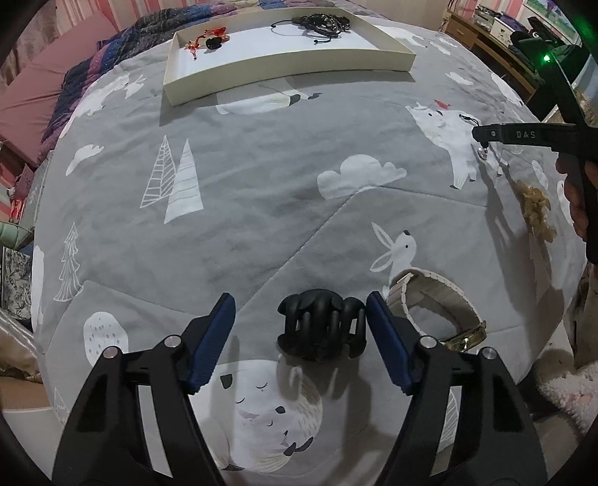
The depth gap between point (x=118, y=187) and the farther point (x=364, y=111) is 4 cm.
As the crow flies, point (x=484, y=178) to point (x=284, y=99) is 23 cm.
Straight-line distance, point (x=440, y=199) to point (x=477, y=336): 12 cm.
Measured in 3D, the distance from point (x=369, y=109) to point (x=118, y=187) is 26 cm.
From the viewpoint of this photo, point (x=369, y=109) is 21 cm away.
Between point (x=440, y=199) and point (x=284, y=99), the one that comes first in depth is point (x=440, y=199).
